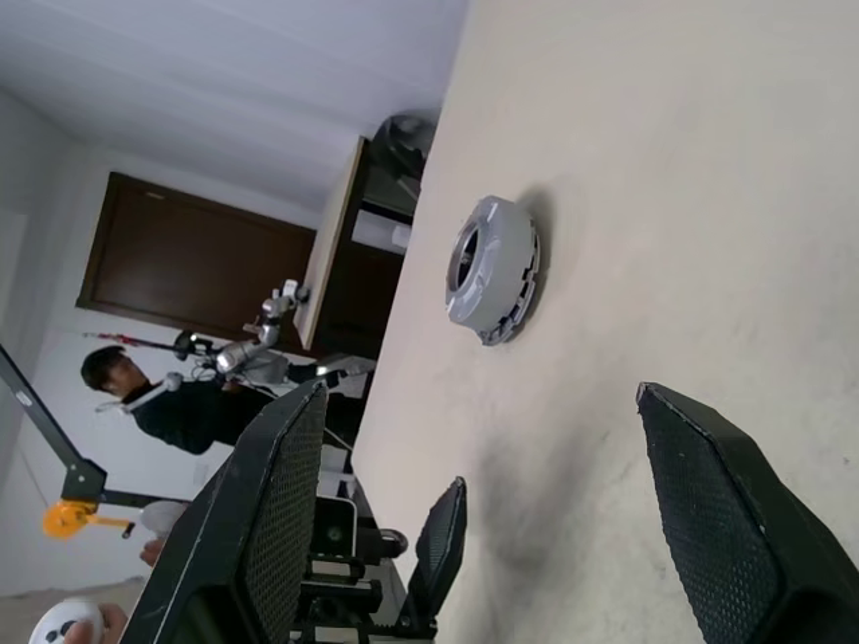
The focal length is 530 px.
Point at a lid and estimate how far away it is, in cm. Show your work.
Pixel: (491, 266)
Edges: (480, 337), (507, 200)
Size in the image = √((507 - 480)² + (337 - 200)²) = 140 px
Real size ≈ 9.5 cm
Distance from the camera = focal length · real size / size in the image = 530 · 9.5 / 140 = 36.0 cm
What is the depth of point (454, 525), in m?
0.247
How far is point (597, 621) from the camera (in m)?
0.214
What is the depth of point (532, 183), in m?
0.379
